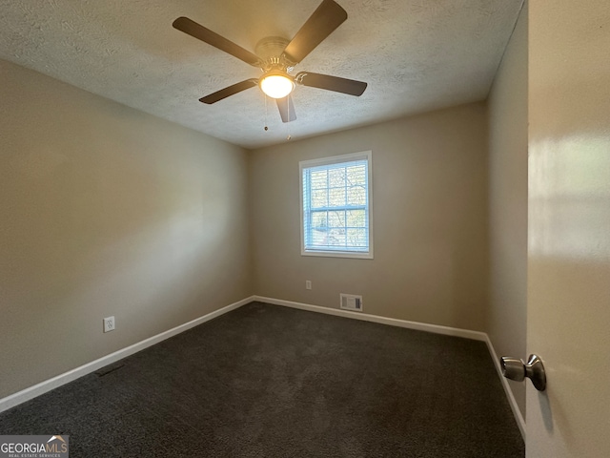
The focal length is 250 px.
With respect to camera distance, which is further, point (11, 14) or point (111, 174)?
point (111, 174)

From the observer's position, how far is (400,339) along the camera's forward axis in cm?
264

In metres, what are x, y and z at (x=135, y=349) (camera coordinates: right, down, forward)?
(-1.67, 1.19, 2.49)

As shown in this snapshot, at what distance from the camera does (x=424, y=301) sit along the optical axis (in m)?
2.83

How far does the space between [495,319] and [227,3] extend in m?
2.95

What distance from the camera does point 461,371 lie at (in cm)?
205

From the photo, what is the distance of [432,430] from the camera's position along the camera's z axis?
150 cm

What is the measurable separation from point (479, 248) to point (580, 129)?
8.35 feet

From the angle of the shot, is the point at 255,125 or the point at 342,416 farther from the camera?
the point at 255,125

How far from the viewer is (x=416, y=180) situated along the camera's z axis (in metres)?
2.82

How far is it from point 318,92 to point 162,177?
1880 millimetres

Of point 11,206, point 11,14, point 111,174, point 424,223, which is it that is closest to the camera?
point 11,14

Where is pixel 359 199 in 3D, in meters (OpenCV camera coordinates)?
(0.70, -0.37, 3.22)

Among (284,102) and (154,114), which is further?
(154,114)

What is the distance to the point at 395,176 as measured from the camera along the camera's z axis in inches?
115

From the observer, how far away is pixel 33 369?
1875mm

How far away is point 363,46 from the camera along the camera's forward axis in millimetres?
1685

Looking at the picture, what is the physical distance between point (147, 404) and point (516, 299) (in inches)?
100

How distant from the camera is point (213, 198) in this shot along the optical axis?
3396 mm

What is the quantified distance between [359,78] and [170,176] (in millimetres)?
2209

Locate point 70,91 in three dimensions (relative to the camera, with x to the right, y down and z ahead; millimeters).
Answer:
(-1916, -1123, 2062)

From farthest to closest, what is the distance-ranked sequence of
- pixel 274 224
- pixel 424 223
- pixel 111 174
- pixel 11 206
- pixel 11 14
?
1. pixel 274 224
2. pixel 424 223
3. pixel 111 174
4. pixel 11 206
5. pixel 11 14

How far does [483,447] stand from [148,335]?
2.88m
